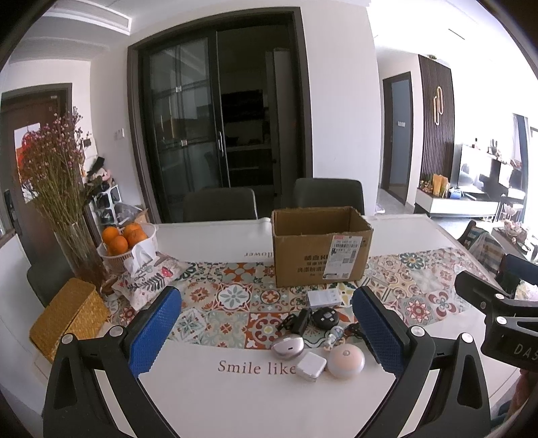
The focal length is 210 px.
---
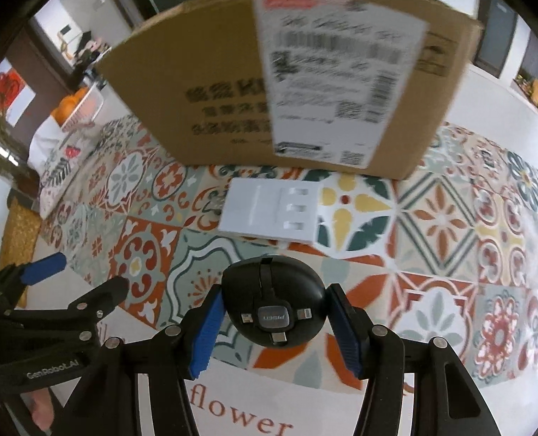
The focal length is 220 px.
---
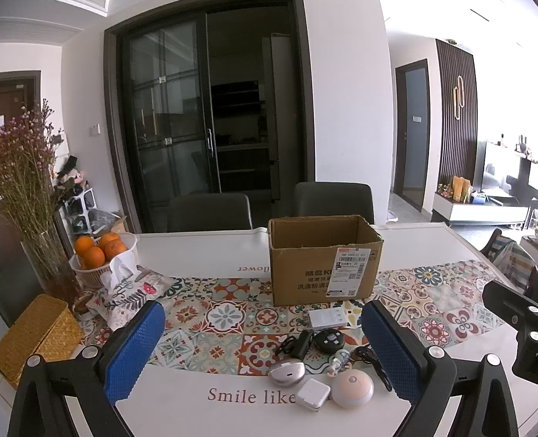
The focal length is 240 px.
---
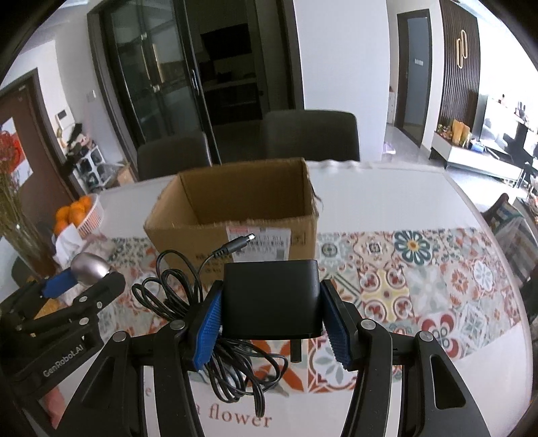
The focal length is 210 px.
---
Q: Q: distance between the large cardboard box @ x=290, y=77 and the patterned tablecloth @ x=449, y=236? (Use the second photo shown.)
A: around 173 mm
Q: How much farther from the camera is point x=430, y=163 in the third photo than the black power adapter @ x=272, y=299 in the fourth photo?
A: 2379 mm
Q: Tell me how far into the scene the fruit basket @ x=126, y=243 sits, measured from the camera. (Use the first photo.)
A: around 584 mm
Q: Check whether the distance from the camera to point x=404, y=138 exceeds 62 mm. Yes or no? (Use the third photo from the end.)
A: yes
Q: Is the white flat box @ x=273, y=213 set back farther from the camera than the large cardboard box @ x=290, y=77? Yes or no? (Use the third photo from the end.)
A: yes
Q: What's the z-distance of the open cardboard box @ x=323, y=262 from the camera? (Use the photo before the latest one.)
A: around 456 mm
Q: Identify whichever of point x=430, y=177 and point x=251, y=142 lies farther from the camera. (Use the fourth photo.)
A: point x=251, y=142
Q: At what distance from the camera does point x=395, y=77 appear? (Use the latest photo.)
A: around 2205 mm
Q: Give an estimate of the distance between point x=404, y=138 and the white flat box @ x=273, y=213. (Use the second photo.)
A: around 110 mm
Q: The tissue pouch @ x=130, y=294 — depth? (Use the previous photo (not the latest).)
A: around 474 mm
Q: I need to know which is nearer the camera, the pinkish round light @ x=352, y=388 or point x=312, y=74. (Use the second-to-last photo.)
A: the pinkish round light @ x=352, y=388
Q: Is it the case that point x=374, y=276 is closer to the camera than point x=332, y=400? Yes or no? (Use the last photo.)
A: no
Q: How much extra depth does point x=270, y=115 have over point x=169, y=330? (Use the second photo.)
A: around 64 mm
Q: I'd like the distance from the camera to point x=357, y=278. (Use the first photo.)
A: around 495 mm
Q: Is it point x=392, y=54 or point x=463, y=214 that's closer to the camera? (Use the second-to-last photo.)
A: point x=463, y=214
